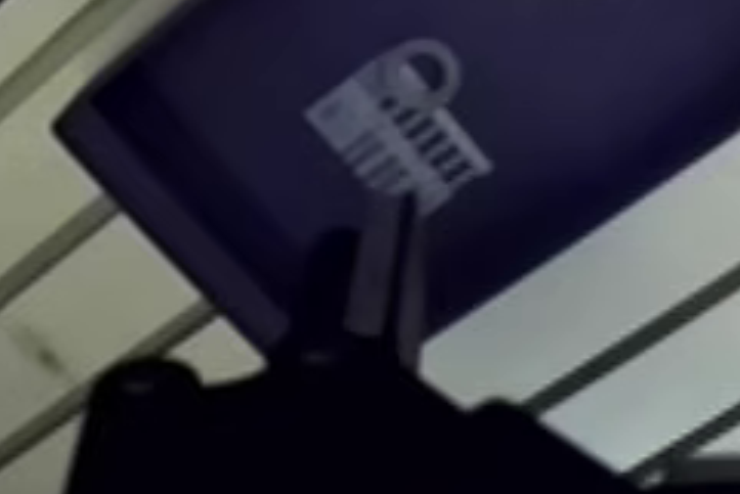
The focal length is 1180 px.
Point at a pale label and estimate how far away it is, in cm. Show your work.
Pixel: (400, 133)
Endpoints: (364, 64), (455, 195)
Span in pixels = sqrt((455 - 364)**2 + (195 - 64)**2) = 160 px
Real span ~ 5.1 cm
Depth = focal length * real span / span in pixels = 1180 * 5.1 / 160 = 37.6 cm
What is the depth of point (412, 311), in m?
0.15
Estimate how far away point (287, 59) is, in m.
0.35
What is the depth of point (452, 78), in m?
0.36
